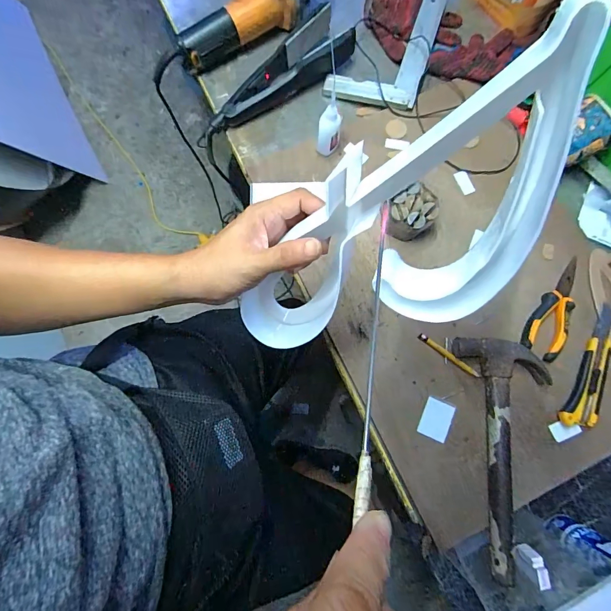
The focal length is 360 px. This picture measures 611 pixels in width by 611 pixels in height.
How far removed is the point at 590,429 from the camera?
0.48 meters

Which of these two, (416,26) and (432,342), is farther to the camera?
(416,26)

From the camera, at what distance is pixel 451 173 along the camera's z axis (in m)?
0.57

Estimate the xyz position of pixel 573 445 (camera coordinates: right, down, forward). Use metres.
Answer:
(0.359, 0.188, 0.484)

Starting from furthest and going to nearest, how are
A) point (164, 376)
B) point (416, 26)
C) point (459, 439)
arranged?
1. point (416, 26)
2. point (459, 439)
3. point (164, 376)

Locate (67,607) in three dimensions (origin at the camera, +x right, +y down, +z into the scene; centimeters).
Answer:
(-14.6, 18.5, 22.2)

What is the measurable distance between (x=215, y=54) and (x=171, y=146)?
883 millimetres

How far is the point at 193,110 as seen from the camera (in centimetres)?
138.8

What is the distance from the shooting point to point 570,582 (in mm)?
451

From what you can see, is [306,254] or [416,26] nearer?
[306,254]

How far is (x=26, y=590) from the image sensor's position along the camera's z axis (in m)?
0.21

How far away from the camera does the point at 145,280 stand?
0.33 meters

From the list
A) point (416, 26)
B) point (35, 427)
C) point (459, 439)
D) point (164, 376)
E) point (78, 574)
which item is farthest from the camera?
point (416, 26)

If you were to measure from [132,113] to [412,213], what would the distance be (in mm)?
1384

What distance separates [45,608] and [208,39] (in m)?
0.71

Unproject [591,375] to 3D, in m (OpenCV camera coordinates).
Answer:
(0.386, 0.094, 0.490)

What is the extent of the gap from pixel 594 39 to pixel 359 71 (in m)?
0.53

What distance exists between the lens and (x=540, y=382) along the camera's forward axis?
49.6 centimetres

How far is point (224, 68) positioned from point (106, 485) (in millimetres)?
645

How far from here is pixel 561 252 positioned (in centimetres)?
54.0

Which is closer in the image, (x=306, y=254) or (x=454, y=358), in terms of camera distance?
(x=306, y=254)

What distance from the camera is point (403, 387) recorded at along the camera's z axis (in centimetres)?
50.4

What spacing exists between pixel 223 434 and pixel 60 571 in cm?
19.2
